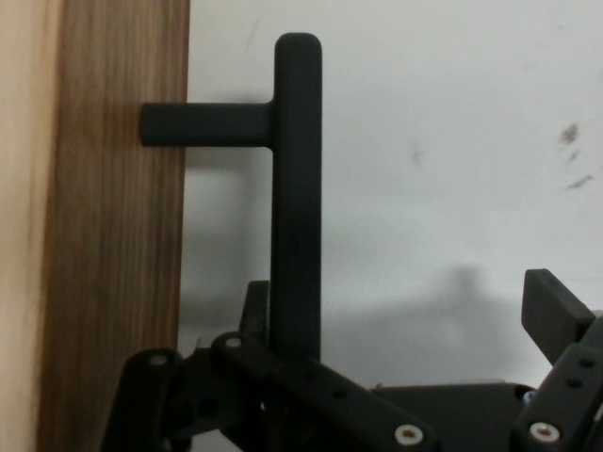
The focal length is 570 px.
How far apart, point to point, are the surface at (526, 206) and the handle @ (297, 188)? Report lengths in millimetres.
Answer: Around 110 mm, point to point.
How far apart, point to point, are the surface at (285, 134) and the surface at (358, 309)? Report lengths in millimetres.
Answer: Around 87 mm, point to point.
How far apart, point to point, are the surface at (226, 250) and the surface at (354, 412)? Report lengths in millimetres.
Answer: Around 135 mm, point to point.
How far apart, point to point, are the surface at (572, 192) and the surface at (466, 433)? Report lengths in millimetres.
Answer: Around 155 mm, point to point.
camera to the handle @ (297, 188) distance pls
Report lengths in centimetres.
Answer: It's 16.2 cm away.
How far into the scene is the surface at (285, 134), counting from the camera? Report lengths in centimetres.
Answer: Somewhere near 16.4 cm.
